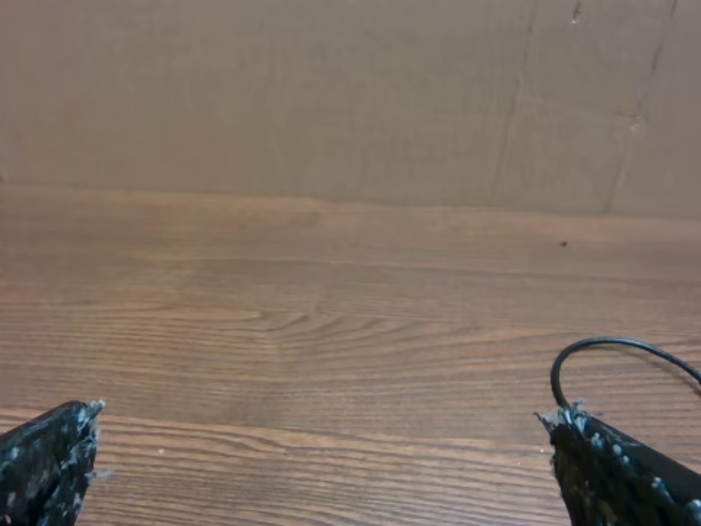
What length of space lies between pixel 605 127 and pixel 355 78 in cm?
30.1

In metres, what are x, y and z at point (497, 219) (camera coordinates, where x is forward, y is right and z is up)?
(0.581, 0.177, 0.052)

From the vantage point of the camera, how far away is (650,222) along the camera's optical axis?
1.932ft

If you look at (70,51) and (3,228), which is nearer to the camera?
(3,228)

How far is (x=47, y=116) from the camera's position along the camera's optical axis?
58.6 cm

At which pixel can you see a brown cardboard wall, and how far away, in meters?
[301, 104], 0.568 meters

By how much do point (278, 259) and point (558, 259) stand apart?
0.290m

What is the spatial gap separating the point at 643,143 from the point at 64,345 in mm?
645

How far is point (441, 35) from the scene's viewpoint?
1.730 ft

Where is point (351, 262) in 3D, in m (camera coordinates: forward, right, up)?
(0.480, 0.000, 0.001)

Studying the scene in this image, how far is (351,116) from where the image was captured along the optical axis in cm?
57.3

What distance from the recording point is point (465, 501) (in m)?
0.261

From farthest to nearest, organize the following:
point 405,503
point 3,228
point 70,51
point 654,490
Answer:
point 70,51 → point 3,228 → point 405,503 → point 654,490

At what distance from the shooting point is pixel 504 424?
30.9cm

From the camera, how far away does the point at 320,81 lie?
55.5 centimetres

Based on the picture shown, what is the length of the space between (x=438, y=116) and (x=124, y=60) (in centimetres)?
38.0

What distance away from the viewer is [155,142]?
0.597 m

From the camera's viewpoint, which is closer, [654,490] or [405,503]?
[654,490]
